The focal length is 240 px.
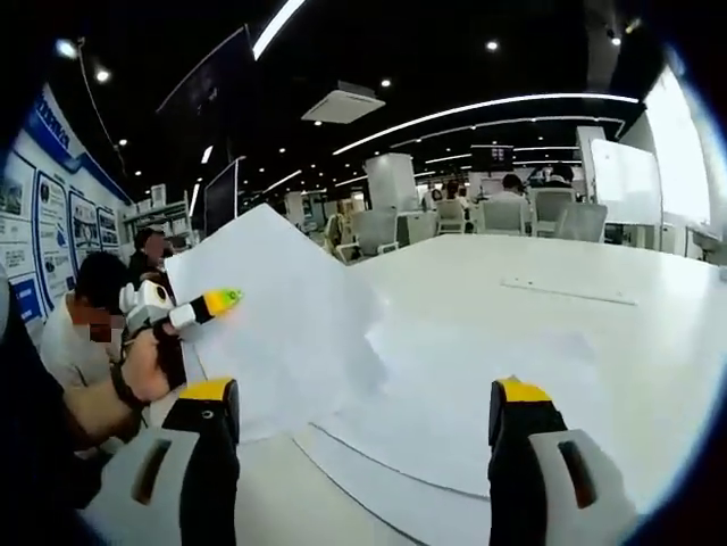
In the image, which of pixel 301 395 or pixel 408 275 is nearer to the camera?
pixel 301 395

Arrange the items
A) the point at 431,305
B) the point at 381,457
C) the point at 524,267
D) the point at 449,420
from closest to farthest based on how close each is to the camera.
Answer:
1. the point at 381,457
2. the point at 449,420
3. the point at 431,305
4. the point at 524,267

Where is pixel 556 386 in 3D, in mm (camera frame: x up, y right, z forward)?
(-104, 182, 153)

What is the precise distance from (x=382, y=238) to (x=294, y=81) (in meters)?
2.37

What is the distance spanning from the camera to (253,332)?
0.23 meters

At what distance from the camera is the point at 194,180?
4.07 m

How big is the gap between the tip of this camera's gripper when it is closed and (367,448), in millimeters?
79

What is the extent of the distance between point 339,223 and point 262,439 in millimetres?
2671

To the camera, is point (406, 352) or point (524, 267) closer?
point (406, 352)

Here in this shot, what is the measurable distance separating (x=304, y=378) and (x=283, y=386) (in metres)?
0.02

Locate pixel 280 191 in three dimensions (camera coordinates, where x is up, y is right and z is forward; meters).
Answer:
(1.902, -1.895, 4.951)

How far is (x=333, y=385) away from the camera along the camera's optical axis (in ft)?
0.68

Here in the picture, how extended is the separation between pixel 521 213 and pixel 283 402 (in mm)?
2370

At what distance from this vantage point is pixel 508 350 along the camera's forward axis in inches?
8.93

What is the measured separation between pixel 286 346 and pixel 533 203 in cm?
228.4

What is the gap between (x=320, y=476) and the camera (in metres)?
0.12

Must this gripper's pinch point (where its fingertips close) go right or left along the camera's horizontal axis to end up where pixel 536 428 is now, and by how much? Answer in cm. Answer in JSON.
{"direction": "right", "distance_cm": 4.8}

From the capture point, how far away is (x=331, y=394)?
20.2 cm

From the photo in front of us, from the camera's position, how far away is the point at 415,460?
0.13 metres

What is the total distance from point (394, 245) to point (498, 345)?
2093 millimetres

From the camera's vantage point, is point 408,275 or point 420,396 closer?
point 420,396

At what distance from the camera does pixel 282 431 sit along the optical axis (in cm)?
16.8

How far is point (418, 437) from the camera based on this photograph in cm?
15.1

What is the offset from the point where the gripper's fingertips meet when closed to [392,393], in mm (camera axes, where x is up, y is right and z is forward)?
(-56, 16, 80)

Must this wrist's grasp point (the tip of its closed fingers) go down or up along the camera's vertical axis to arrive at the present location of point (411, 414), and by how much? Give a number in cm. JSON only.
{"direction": "down", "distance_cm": 6.3}

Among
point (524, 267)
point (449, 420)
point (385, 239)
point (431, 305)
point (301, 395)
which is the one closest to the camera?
point (449, 420)

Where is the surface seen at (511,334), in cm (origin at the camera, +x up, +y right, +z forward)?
(-7.4, 18.6, 25.3)
